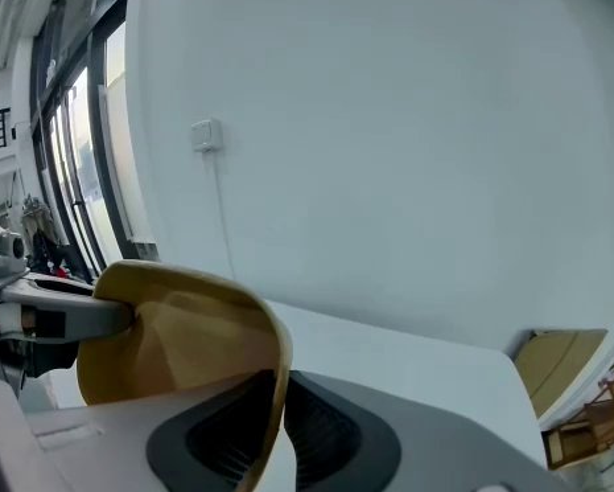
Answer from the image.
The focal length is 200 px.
how much farther the point at 363,165 is than the point at 369,373 (cm): 10.9
the point at 342,270 camera range (cm): 55.5
depth reading for the point at 200,344 (cm): 12.3
range the point at 342,270 to the point at 200,344 (cm): 46.7
the point at 363,185 z distance from camera (cm): 46.8
